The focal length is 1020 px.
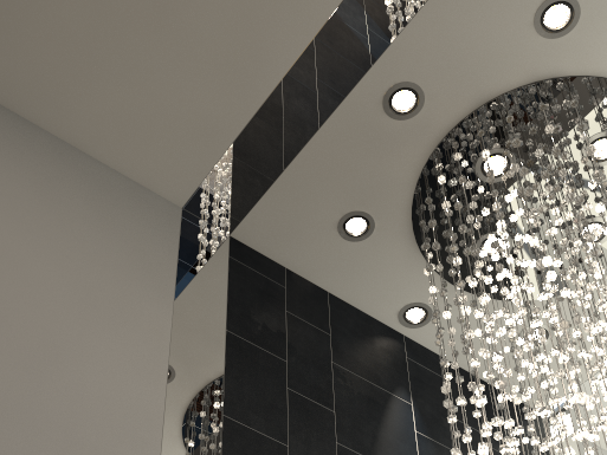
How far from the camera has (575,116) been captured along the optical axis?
17.1 ft

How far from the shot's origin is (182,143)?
520 centimetres

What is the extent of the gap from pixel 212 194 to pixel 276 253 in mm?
499

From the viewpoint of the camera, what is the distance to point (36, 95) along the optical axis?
5.02 meters

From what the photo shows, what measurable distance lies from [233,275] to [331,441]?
1.01 meters

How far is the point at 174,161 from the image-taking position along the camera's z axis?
17.2 ft

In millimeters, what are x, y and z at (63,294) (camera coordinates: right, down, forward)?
(-1024, 270, 4382)

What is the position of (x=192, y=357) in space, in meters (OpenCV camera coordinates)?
(-0.50, 0.57, 4.65)

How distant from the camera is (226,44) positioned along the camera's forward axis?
4917mm

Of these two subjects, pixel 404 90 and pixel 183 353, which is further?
pixel 404 90

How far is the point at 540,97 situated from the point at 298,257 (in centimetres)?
141

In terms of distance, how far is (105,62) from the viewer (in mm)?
4934

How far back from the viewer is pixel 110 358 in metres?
4.29

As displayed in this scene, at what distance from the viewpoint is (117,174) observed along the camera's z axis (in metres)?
5.26

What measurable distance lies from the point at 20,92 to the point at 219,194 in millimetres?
1082

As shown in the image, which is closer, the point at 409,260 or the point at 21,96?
the point at 21,96

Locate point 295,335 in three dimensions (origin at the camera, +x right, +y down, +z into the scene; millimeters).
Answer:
(-36, 538, 5297)

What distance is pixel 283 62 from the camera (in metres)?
4.98

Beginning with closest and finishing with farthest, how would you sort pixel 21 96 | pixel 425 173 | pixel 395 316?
pixel 21 96 < pixel 425 173 < pixel 395 316

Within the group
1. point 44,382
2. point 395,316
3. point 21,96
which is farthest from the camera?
point 395,316

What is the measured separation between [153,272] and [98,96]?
2.80 ft

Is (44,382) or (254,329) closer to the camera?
(44,382)

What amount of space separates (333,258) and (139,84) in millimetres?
1389
